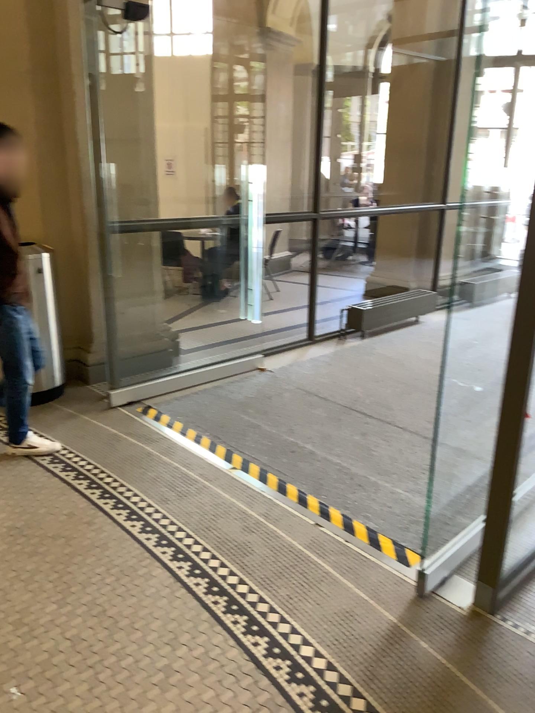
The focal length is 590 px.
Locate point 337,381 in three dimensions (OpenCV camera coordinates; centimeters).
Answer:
(51, 20, 445)

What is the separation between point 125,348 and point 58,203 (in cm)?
116

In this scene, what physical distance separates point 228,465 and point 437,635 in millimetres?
1429

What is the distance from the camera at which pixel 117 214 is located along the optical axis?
4.18m

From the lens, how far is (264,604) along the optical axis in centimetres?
217

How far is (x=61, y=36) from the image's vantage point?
3770 millimetres

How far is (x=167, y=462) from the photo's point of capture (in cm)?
321

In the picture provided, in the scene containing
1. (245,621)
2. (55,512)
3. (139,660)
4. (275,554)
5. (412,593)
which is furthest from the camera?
(55,512)

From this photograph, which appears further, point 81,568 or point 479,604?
point 81,568

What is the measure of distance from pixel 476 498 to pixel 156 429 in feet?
6.06

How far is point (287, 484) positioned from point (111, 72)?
9.60 ft

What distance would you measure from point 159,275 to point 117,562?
9.49 ft

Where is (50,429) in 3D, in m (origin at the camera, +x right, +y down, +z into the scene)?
(-1.31, 0.45, 3.56)

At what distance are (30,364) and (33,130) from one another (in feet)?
5.98

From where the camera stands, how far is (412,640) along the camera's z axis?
79.6 inches

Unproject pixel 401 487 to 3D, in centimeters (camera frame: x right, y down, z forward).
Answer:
(67, 67, 299)

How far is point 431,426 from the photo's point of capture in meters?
3.71

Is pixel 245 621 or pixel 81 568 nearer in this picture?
pixel 245 621

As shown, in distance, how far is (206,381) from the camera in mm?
4469

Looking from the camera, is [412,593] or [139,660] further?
[412,593]

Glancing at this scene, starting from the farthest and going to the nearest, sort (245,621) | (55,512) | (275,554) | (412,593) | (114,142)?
(114,142)
(55,512)
(275,554)
(412,593)
(245,621)

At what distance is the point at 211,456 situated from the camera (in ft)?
10.7

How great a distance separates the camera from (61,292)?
14.2 ft
